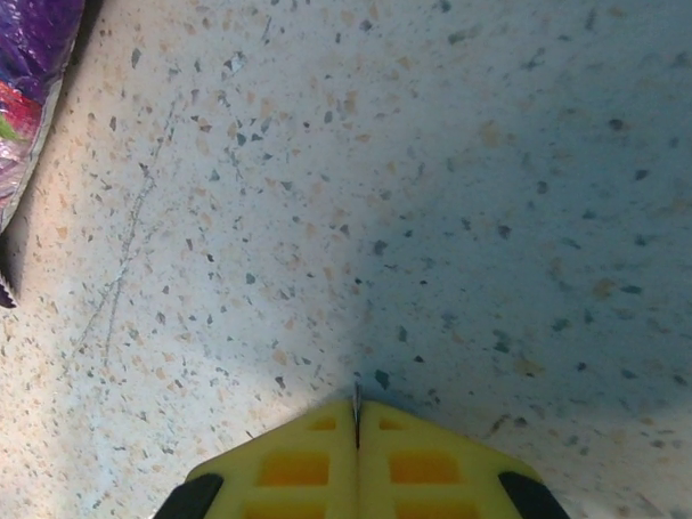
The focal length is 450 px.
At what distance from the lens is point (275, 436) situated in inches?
2.97

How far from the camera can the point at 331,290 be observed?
97 mm

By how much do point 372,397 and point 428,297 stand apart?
0.027 metres

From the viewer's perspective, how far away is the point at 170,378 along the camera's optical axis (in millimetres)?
128

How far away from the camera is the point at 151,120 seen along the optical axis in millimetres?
111

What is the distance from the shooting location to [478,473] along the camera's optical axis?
2.48 inches

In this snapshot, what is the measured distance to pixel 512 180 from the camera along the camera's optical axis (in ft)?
0.248

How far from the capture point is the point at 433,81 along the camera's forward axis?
0.078 m

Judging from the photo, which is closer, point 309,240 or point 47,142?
point 309,240

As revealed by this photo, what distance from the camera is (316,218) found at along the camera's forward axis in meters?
0.095

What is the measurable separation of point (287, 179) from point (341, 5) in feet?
0.116

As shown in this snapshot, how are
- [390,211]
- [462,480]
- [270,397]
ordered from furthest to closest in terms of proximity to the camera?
[270,397], [390,211], [462,480]

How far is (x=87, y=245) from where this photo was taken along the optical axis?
134mm

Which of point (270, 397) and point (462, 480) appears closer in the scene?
point (462, 480)

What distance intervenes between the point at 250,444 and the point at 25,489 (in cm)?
17.6

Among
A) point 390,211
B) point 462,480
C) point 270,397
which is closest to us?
point 462,480

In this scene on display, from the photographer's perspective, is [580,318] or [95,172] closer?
[580,318]

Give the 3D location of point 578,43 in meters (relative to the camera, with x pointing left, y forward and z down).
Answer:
(-0.036, 0.067, -0.033)

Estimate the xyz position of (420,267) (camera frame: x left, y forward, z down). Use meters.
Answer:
(-0.014, 0.087, 0.002)

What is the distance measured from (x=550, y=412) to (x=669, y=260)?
0.033 meters

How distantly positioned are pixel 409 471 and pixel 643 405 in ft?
0.134

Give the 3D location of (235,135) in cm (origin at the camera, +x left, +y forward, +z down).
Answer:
(2.5, 10.0, -2.8)

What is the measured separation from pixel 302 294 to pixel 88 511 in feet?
0.453
